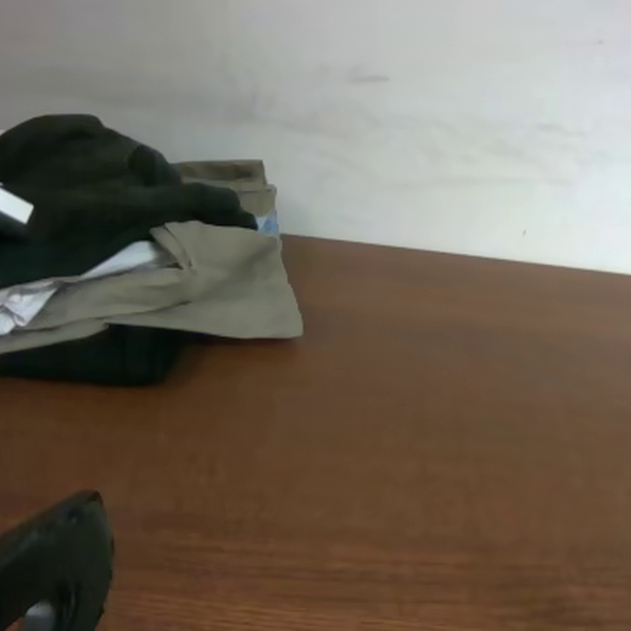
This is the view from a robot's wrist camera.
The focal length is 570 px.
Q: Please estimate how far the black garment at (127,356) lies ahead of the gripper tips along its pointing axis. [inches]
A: approximately 9.6 in
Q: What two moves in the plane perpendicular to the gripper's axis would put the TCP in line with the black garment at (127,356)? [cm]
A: 17.0 cm left, 11.1 cm down
